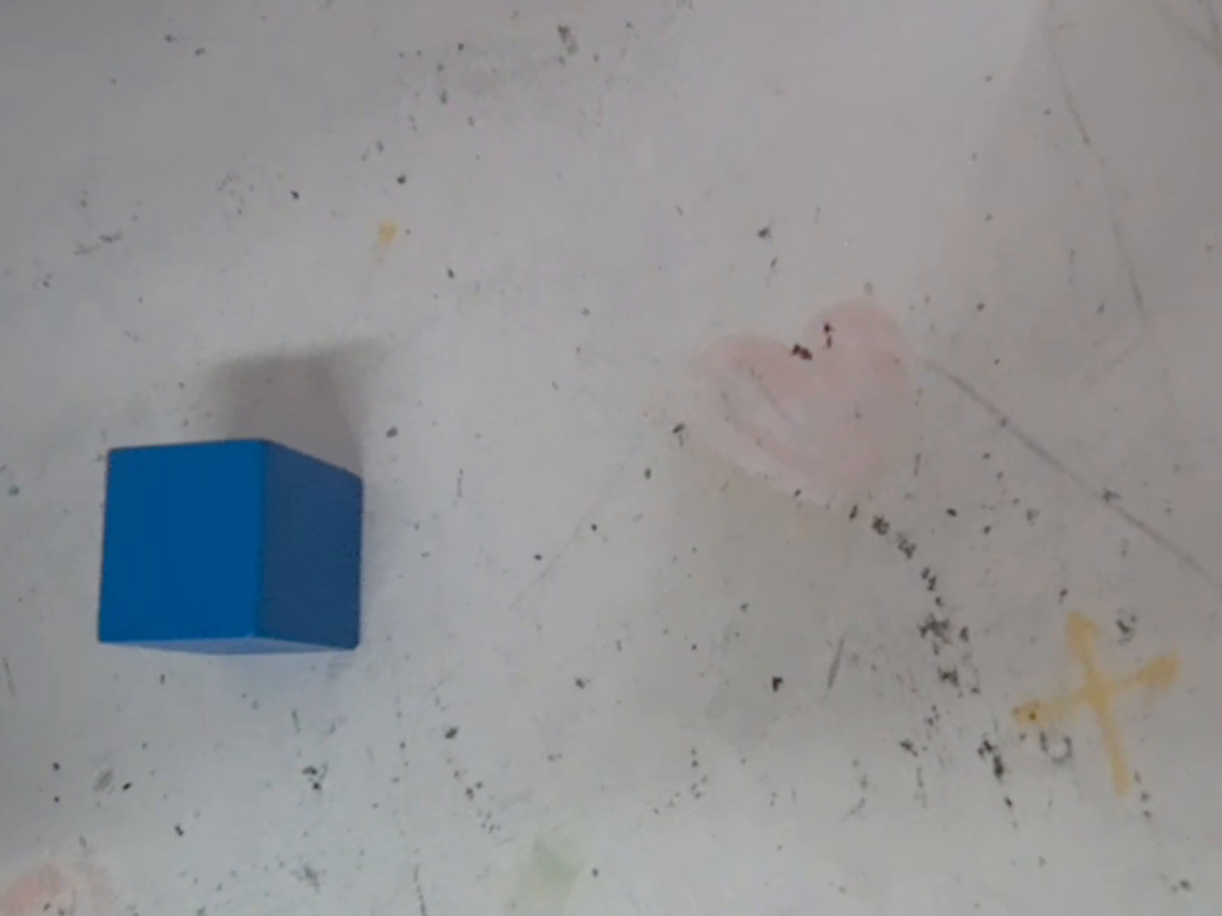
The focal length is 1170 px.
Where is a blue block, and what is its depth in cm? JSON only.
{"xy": [225, 518], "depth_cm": 18.5}
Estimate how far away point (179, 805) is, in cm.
21.5
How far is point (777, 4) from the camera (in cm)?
20.8
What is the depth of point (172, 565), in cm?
18.6
